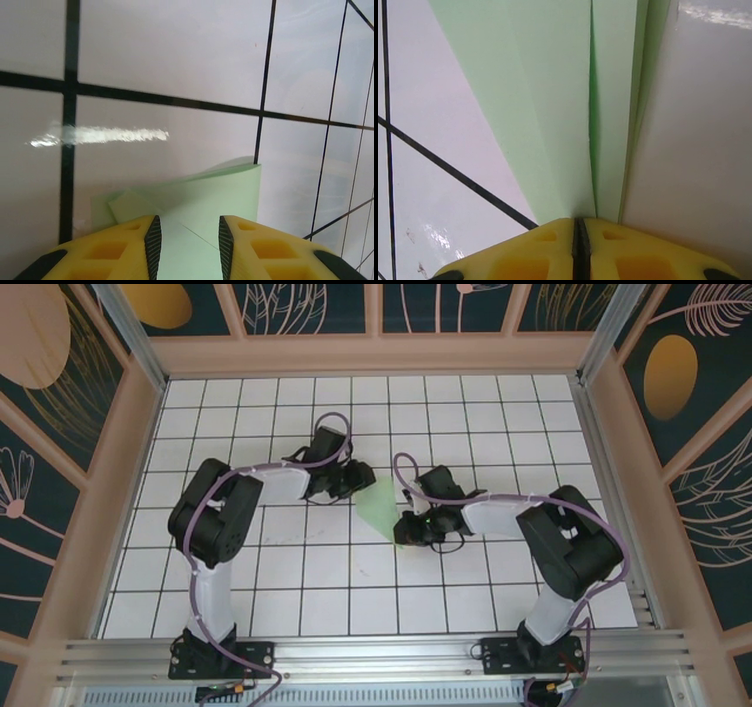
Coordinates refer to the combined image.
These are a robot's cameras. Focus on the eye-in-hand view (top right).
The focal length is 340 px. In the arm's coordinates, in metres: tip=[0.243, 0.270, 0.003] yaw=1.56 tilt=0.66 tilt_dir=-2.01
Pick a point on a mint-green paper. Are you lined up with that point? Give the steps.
Mint-green paper: pixel (525, 54)
Going straight down, the gripper lands at: (584, 235)
Offset right in the image ≈ -0.015 m
Offset up in the image ≈ 0.049 m
Image right, in the arm's axes = (cos(yaw), sin(yaw)) = (cos(1.56), sin(1.56)) = (0.011, 1.000)
Image up, in the arm's axes = (-sin(yaw), cos(yaw)) = (-1.000, 0.011)
Move = offset right × image right + offset up × image up = -0.015 × (0.011, 1.000) + 0.049 × (-1.000, 0.011) = (-0.049, -0.014) m
Target = tip + move = (0.243, 0.270) + (-0.049, -0.014) = (0.194, 0.256) m
Length of the move = √((-0.049)² + (-0.014)²) = 0.051 m
Lined up (within 0.02 m)? 0.051 ≥ 0.02, so no
